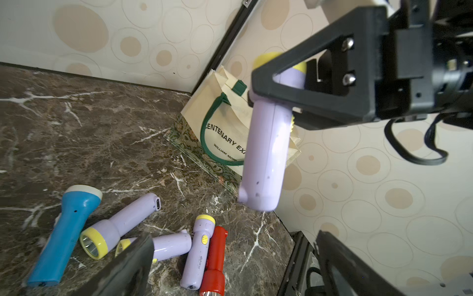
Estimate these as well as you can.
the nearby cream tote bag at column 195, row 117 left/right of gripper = Left
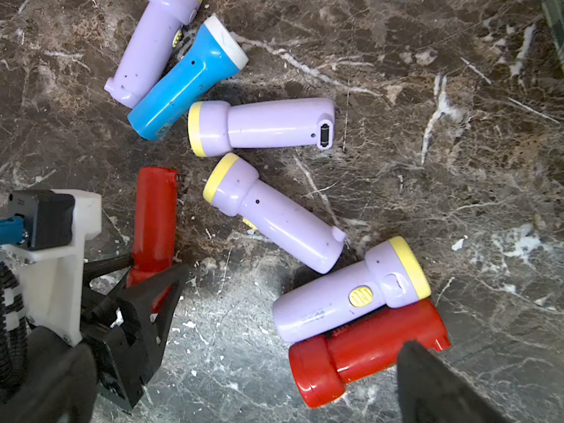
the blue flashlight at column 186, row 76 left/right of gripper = Left
